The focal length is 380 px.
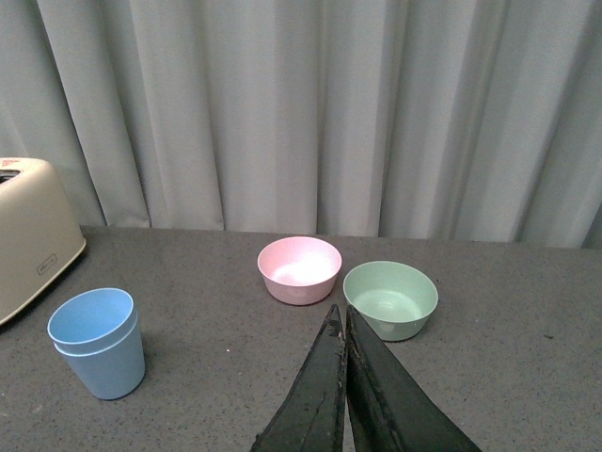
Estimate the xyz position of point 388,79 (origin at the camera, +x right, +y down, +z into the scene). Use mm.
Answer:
(126, -219, 543)

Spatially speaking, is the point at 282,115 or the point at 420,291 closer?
the point at 420,291

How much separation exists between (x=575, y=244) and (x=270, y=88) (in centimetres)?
59.0

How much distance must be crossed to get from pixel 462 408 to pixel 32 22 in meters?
0.737

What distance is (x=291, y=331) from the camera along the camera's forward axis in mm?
476

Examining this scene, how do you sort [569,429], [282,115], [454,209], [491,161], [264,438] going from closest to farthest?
[264,438]
[569,429]
[282,115]
[491,161]
[454,209]

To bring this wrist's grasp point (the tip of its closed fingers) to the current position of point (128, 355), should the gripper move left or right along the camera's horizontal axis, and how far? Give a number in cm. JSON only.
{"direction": "left", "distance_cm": 18.1}

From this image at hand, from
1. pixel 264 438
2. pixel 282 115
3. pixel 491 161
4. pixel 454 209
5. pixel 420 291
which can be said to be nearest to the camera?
pixel 264 438

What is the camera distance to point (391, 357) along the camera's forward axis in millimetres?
79

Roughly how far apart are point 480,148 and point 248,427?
55.8cm

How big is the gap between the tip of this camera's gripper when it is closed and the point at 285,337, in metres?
0.385

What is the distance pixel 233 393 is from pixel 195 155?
378 mm

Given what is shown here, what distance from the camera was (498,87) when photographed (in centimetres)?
57.9

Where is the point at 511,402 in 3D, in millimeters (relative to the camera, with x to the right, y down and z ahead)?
(220, 180, 389)

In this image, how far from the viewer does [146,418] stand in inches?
14.76

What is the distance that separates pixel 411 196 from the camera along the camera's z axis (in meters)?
0.669

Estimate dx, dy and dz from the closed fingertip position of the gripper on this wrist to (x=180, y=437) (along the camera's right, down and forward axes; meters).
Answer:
(-0.125, 0.177, 0.257)

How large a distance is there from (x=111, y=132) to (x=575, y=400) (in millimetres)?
710

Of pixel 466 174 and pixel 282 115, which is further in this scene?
pixel 466 174

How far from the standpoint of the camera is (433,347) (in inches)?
17.89

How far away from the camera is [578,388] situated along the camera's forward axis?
0.405 m

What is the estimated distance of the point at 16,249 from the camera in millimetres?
487

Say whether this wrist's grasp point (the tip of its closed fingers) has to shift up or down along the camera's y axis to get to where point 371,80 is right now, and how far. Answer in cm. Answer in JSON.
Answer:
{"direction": "up", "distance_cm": 24.0}

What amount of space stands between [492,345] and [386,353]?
449 millimetres

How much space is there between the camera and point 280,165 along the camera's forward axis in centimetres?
61.6

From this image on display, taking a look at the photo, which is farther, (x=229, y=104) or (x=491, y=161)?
(x=491, y=161)

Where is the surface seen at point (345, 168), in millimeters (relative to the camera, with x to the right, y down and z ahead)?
(74, -104, 628)
